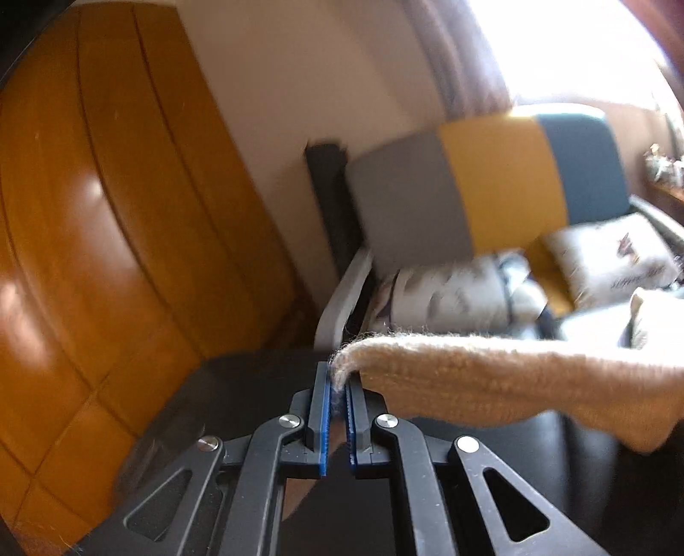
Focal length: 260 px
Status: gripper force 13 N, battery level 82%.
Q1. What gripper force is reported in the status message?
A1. 13 N

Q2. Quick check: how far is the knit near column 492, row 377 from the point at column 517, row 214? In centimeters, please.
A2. The distance from the knit near column 492, row 377 to the point at column 517, row 214 is 84.1 cm.

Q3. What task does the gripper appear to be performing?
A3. The gripper appears to be lifting or moving a piece of soft, cream-coloured fabric.

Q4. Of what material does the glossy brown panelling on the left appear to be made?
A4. Varnished wood

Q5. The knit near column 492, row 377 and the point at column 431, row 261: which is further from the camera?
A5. Of the knit near column 492, row 377 and the point at column 431, row 261, the more remote from the camera is the point at column 431, row 261.

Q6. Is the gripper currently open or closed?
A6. Closed on the fabric

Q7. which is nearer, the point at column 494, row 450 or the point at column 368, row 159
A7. In the comparison between the point at column 494, row 450 and the point at column 368, row 159, the closer to the camera is the point at column 494, row 450.

